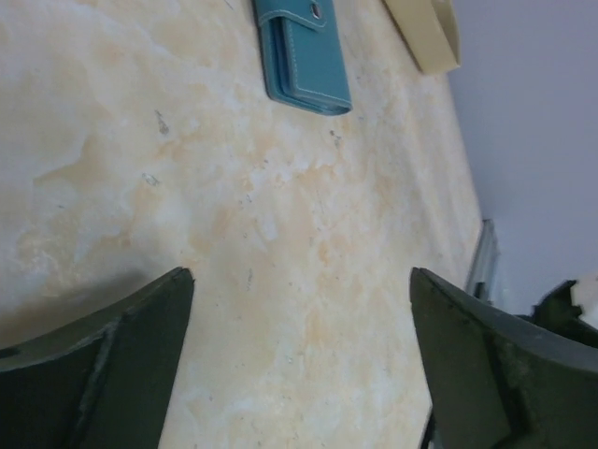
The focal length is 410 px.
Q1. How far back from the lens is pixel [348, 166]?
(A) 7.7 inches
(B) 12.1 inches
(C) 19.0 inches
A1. (B)

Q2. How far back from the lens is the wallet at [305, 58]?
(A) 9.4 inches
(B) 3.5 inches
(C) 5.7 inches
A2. (A)

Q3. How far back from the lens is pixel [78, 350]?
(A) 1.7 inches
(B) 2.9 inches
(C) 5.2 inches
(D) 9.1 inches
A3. (B)

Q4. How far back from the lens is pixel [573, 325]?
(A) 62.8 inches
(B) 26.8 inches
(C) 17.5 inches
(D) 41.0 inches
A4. (C)

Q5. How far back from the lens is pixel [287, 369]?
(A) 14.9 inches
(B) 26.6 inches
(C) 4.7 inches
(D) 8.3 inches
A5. (D)

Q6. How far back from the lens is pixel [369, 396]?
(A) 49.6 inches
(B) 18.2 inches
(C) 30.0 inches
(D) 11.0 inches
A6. (D)

